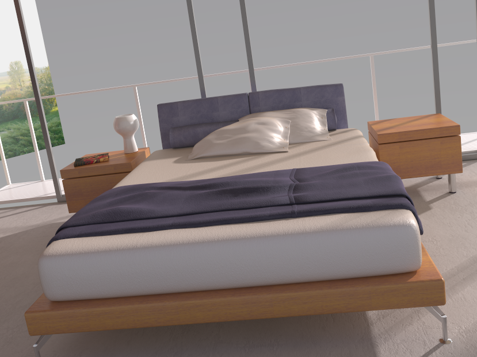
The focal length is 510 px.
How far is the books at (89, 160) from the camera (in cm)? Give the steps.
Opposite edges: (74, 162), (109, 156)
Actual size ~ 31.4 cm
Size in the image = sqrt((109 - 74)**2 + (162 - 156)**2) = 36 px
Depth = focal length * actual size / size in the image = 510 * 31.4 / 36 = 444.8 cm
